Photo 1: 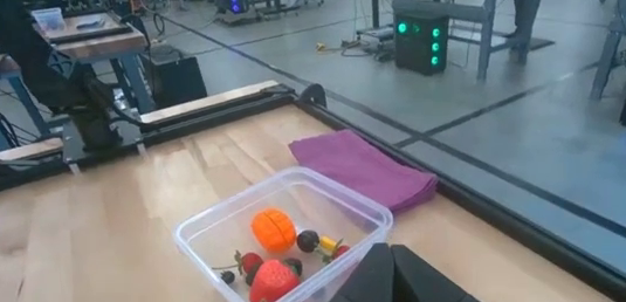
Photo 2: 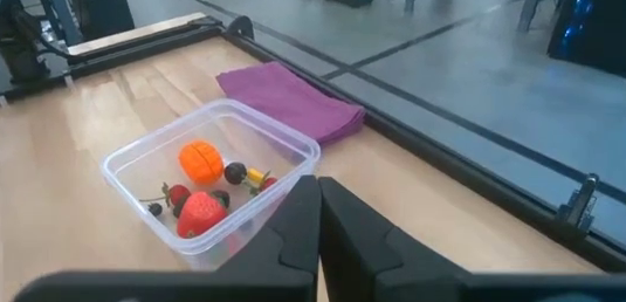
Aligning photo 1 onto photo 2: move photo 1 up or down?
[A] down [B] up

B

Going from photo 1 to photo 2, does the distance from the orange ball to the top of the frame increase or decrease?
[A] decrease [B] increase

A

